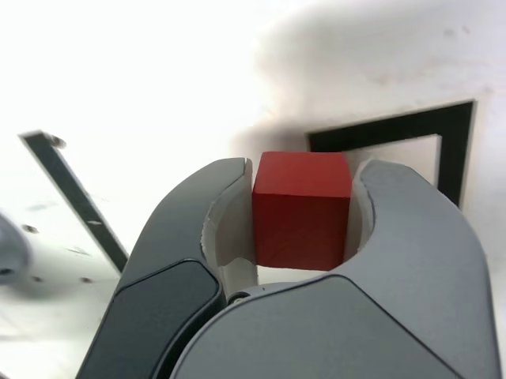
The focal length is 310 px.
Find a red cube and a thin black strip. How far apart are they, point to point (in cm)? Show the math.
Red cube: at (308, 209), depth ≈ 11.3 cm
Thin black strip: at (53, 163), depth ≈ 22.2 cm
Gap across the image ≈ 16.7 cm
Depth gap = 22.2 − 11.3 = 10.9 cm
Straight-line distance = √(gap across the image² + depth gap²) = √(16.7² + 10.9²) = 19.9 cm
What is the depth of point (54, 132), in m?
0.208
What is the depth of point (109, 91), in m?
0.189
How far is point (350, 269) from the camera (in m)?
0.064
